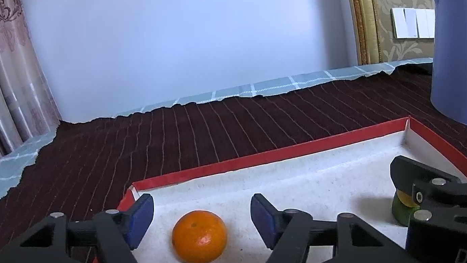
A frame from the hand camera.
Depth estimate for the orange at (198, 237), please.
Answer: Maybe 0.17 metres.
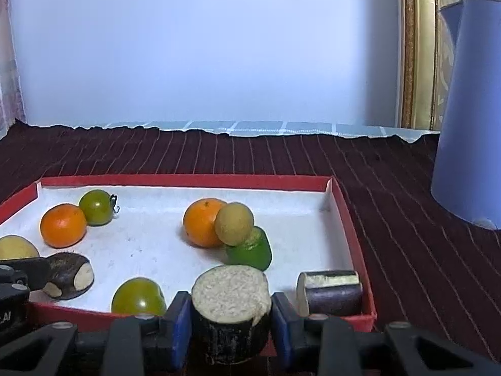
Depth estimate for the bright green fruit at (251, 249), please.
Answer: Maybe 0.26 metres.
